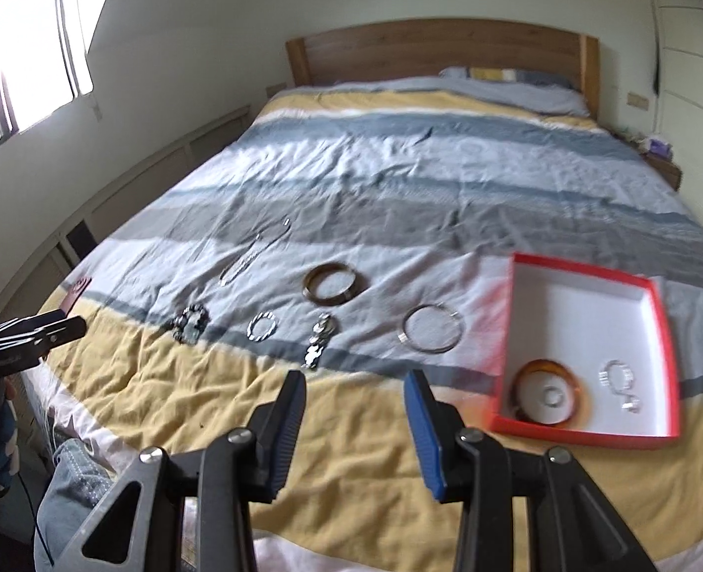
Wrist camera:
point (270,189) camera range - 68.2 centimeters.
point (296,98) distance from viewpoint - 132.9 centimeters.
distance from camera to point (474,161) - 64.7 centimeters.
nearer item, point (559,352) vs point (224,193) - Point (559,352).
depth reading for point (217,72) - 152.0 centimeters.
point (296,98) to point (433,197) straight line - 120.1 centimeters.
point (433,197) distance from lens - 53.6 centimeters.
